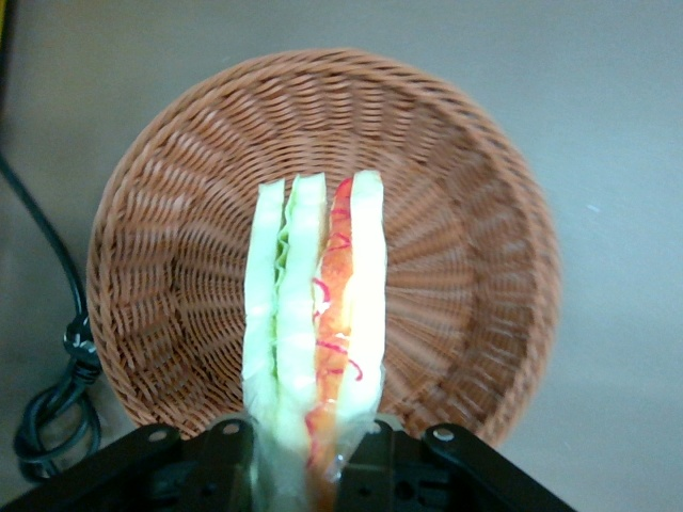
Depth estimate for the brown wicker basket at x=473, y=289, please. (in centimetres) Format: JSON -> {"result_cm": 28.9}
